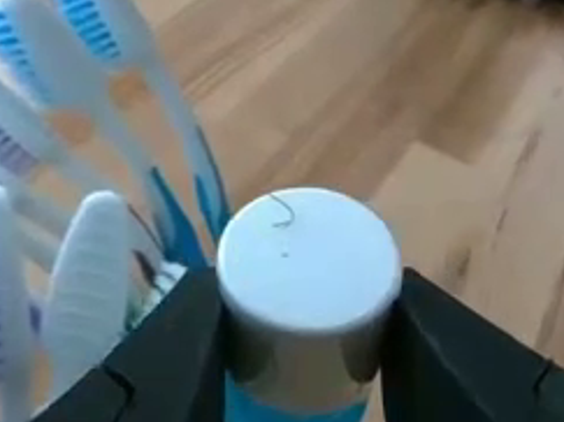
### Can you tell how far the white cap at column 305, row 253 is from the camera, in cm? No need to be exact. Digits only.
9

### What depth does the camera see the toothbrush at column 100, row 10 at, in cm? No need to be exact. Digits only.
17

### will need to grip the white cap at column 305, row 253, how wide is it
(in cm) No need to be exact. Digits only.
2

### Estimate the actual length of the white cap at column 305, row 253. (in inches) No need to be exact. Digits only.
1

